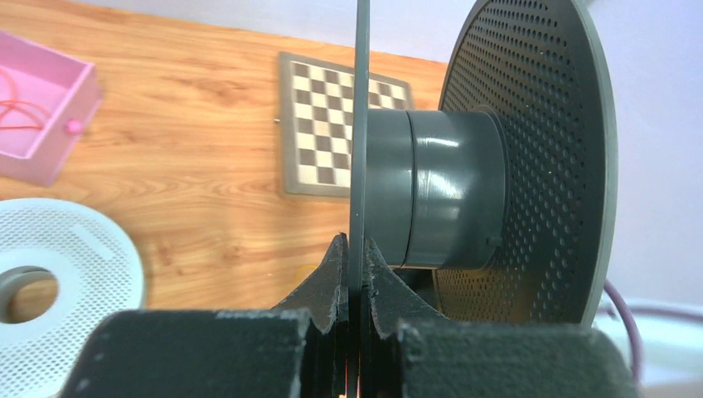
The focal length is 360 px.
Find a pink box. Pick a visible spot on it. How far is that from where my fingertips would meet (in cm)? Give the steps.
Where the fingertips would meet: at (354, 244), depth ≈ 14.9 cm
Pink box: at (55, 79), depth ≈ 47.4 cm
Forward = object depth - fingertip depth = 47.4 - 14.9 = 32.5 cm
Right of the fingertips ≈ -40.4 cm
Down from the fingertips ≈ -18.2 cm
Distance = √(forward² + right² + down²) = √(32.5² + (-40.4)² + (-18.2)²) = 55.0 cm
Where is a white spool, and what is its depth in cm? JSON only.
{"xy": [62, 240], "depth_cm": 36.8}
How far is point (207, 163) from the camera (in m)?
0.538
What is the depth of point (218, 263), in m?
0.489
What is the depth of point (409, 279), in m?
0.341
